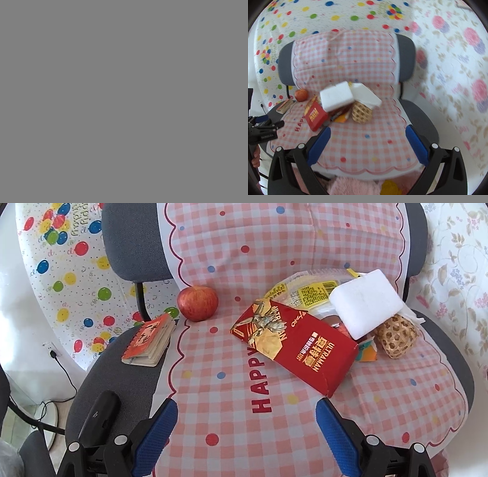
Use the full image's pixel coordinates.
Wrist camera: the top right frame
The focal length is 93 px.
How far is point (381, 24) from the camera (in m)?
0.479
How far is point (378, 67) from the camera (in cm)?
42.7
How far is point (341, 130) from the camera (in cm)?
31.2
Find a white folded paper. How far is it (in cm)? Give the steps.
Pixel: (366, 94)
Opposite edges: (351, 85), (376, 106)
Span in pixels = sqrt((376 - 351)**2 + (106 - 85)**2) = 33 px
Real span ~ 12.1 cm
Distance from the camera = focal length * real span / span in pixels = 93 * 12.1 / 33 = 34.1 cm
